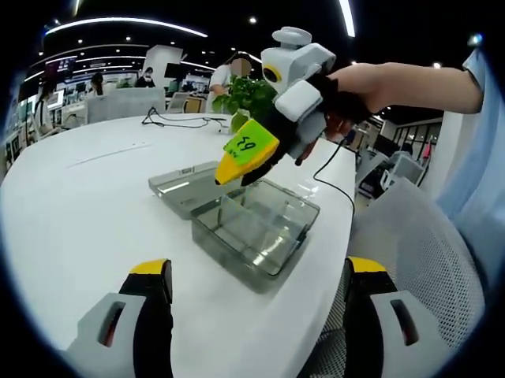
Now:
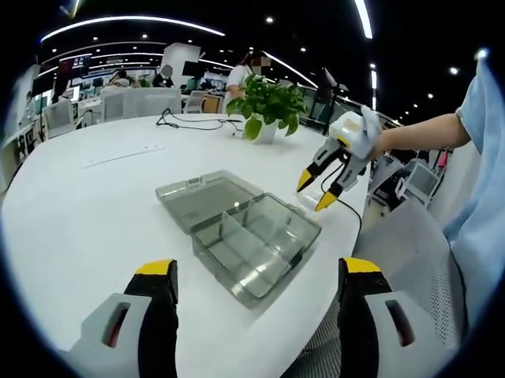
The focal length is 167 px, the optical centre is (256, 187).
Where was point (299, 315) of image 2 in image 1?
[311, 295]
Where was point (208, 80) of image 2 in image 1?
[189, 83]
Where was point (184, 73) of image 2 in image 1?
[166, 75]
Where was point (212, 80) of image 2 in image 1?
[193, 83]
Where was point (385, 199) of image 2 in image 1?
[370, 192]
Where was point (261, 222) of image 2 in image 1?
[258, 208]
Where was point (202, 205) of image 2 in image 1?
[198, 192]
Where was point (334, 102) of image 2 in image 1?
hidden
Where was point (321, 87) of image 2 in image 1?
hidden
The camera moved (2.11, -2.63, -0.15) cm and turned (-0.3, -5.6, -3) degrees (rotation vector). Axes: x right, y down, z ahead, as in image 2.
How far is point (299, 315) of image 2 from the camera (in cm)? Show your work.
Match in image 1: (311, 295)
Lens distortion: too large to triangulate
Depth by eye ~ 15.5 cm
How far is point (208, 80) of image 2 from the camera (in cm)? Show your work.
Match in image 1: (189, 83)
Lens distortion: too large to triangulate
Depth by eye ~ 430.2 cm
